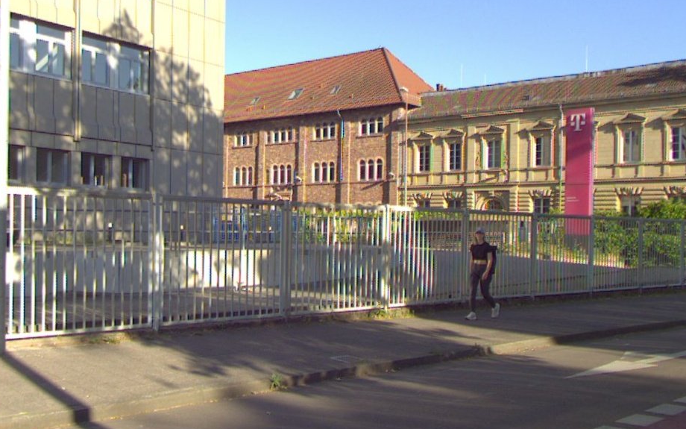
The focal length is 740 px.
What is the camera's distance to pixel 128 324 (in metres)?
9.62

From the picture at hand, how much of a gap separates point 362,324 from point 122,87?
83.4 feet

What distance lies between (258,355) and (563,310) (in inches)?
336

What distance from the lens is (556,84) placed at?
56.9 metres

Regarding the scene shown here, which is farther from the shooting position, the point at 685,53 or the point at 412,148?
the point at 412,148

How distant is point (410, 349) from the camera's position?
10.2 metres

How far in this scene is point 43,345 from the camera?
848cm

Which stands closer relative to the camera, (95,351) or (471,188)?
(95,351)

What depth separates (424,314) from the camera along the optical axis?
1397cm

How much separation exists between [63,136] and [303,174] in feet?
116

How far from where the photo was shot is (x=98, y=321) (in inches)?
392

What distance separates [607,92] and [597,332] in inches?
1651

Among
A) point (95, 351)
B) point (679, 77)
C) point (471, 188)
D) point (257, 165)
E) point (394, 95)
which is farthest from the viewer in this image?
point (257, 165)

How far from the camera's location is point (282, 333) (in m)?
10.7

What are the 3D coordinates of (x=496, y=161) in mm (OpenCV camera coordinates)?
(10751, -3648, 56349)

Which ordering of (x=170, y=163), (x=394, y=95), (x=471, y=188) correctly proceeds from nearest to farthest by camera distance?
(x=170, y=163)
(x=471, y=188)
(x=394, y=95)

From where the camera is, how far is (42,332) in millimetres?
8668

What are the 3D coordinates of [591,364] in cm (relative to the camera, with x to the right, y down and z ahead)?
(307, 183, 1006)

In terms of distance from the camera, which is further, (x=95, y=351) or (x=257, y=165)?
(x=257, y=165)

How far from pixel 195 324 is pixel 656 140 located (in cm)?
4587

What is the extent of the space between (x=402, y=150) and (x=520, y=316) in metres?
46.4

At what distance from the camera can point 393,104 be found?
200 feet

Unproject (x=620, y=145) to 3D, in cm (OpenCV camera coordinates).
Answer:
(1739, -424, 5185)
